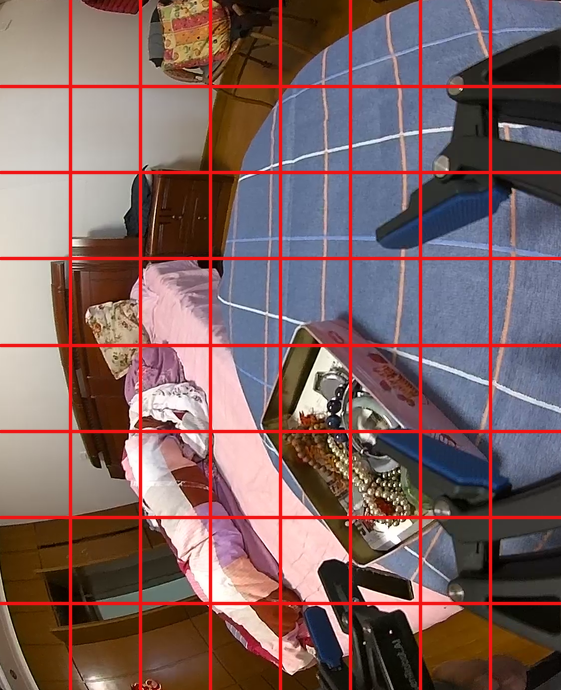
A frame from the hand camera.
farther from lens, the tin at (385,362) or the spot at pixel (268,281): spot at pixel (268,281)
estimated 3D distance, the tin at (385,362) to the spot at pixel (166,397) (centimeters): 104.0
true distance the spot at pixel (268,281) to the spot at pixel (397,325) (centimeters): 18.1
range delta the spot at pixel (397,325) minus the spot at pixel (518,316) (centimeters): 8.5
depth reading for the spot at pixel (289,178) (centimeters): 31.2
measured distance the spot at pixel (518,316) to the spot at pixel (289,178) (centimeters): 27.5
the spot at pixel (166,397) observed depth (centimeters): 112.0
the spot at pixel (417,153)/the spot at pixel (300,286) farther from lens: spot at pixel (300,286)
